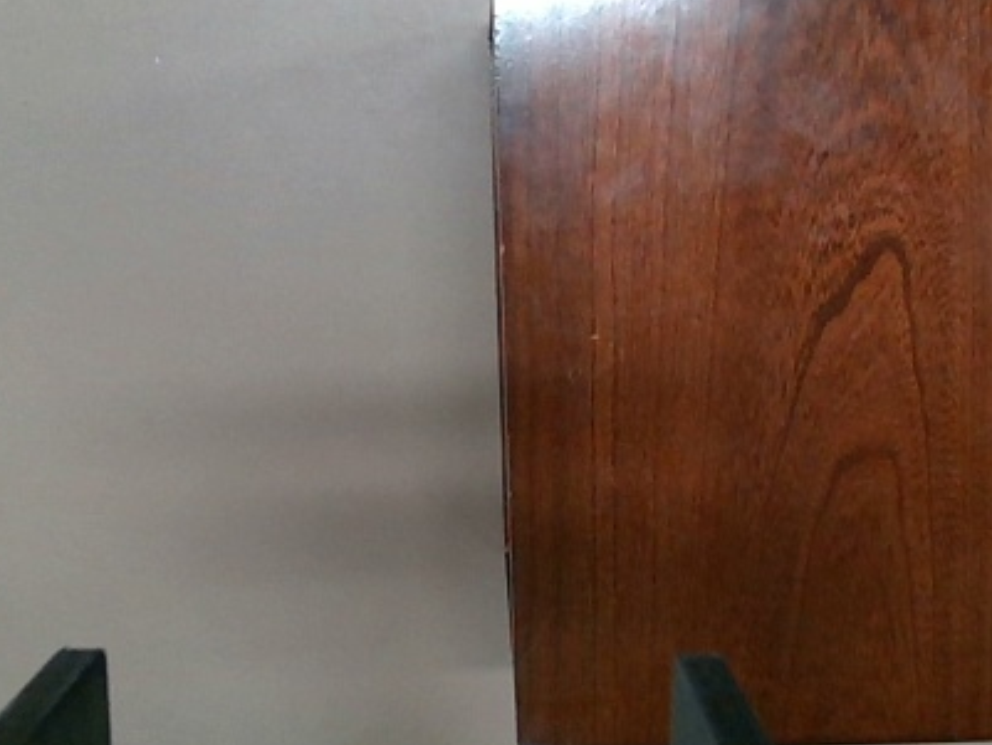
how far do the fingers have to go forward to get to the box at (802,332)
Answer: The box at (802,332) is 0.235 m ahead.
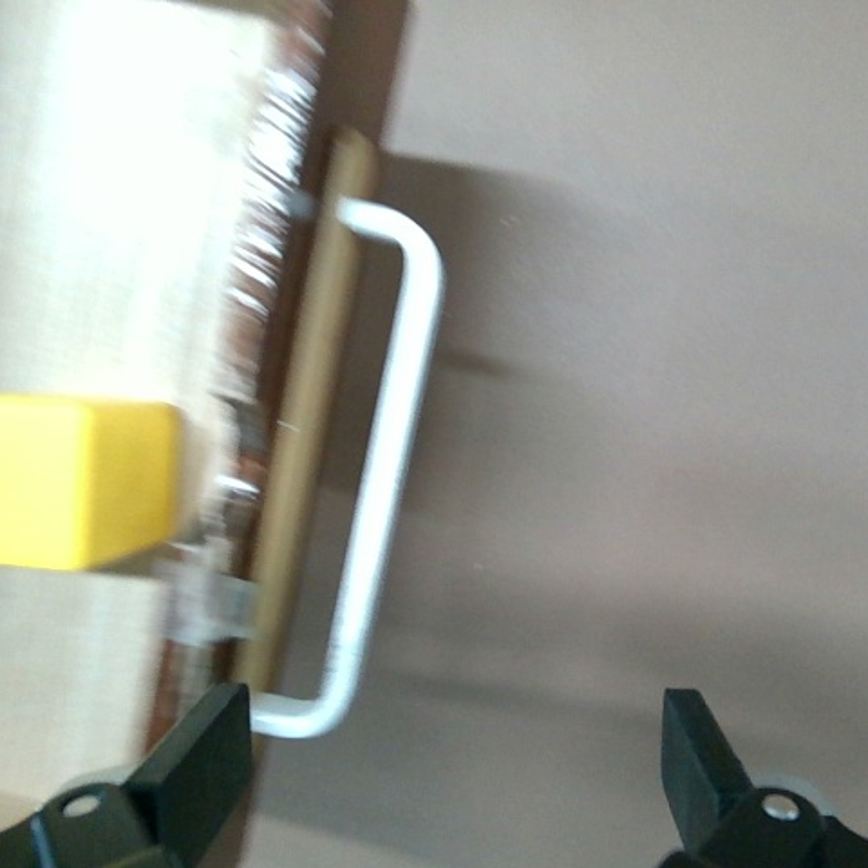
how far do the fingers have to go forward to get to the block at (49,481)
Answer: The block at (49,481) is 0.043 m ahead.
